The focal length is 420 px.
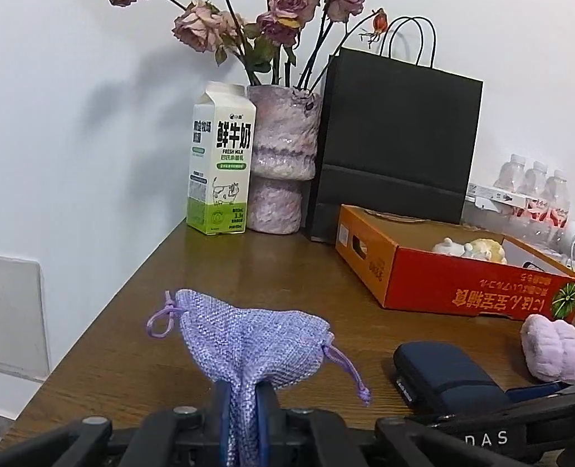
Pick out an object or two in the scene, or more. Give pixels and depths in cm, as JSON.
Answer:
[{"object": "lilac drawstring bag", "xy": [255, 344], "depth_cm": 16.4}]

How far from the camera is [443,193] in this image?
2.187ft

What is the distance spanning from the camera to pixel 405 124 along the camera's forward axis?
2.120ft

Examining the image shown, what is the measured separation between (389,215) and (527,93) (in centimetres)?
44.4

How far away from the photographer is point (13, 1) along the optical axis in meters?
0.66

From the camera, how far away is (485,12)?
2.275 ft

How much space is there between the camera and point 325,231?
680mm

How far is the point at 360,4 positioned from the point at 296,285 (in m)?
0.41

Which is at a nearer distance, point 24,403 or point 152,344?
point 152,344

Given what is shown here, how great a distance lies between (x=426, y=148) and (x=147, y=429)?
65.7 cm

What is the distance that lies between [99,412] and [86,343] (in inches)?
3.38

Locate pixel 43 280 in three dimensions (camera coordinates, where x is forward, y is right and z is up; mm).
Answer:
(810, -544, -94)

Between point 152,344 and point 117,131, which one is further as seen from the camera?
point 117,131

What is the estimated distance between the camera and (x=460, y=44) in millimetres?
712

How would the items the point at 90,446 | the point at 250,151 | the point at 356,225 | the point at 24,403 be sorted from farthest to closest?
the point at 24,403 → the point at 250,151 → the point at 356,225 → the point at 90,446

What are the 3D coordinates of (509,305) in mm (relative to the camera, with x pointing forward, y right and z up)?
(462, 281, -80)

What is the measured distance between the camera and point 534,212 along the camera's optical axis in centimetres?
73.9

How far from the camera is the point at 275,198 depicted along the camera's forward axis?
66.8 cm
